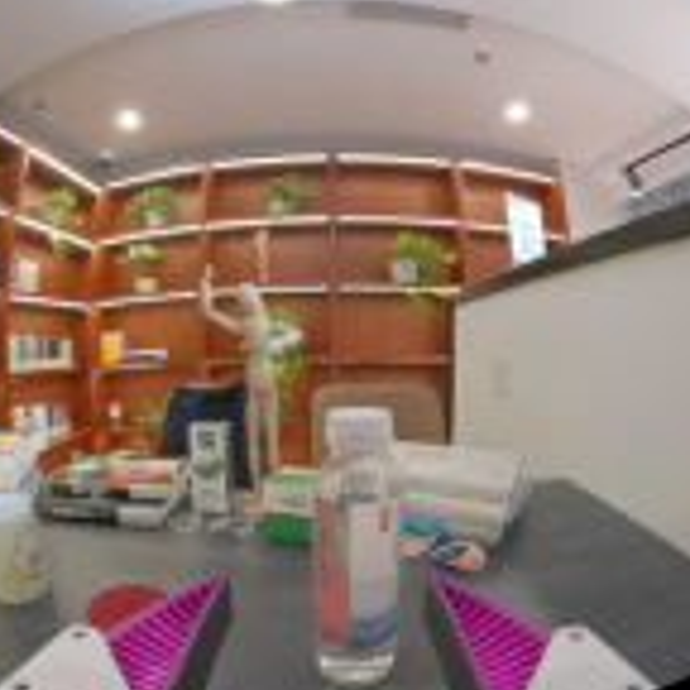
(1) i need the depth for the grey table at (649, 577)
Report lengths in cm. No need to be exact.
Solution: 31 centimetres
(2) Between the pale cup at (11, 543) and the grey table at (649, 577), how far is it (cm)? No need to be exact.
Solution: 66 centimetres
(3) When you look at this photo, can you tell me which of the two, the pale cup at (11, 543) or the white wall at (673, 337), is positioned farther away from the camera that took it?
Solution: the white wall
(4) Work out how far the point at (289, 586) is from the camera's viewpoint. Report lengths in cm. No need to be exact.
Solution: 37 centimetres
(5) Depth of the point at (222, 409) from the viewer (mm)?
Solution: 1183 millimetres
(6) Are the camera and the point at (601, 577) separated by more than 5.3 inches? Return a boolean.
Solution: true
